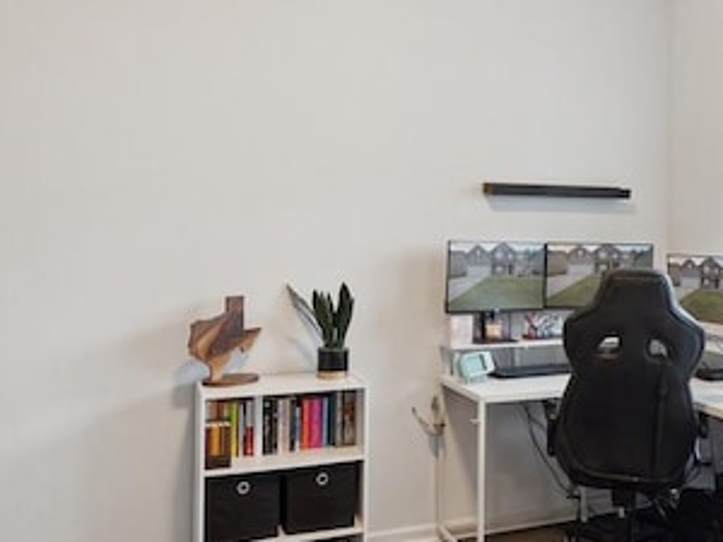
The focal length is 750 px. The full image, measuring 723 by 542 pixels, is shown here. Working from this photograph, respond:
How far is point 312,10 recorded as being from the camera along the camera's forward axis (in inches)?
126

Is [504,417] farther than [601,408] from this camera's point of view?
Yes

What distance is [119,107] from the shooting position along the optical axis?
9.73 feet

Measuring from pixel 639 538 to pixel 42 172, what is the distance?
9.28ft

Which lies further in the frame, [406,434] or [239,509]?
[406,434]

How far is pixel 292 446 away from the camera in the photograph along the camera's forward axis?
2935 millimetres

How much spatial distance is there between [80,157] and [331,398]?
1307 millimetres

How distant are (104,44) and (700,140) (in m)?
2.66

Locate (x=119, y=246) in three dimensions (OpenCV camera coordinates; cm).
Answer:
(-91, -8, 295)

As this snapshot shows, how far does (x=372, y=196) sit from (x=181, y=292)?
2.91 feet

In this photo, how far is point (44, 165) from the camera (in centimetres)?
289

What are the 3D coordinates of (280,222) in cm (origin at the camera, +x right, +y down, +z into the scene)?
(-32, -19, 313)

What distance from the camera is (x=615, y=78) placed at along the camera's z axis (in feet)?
11.9

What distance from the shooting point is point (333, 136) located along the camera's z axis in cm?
321

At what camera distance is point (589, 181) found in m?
3.59

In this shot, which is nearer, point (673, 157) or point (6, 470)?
point (6, 470)

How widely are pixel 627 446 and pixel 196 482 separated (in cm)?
163

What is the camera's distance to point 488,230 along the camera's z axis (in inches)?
135

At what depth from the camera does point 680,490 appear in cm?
284

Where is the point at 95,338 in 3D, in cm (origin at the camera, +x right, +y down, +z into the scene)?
(-99, 26, 292)

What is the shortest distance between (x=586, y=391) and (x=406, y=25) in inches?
69.5
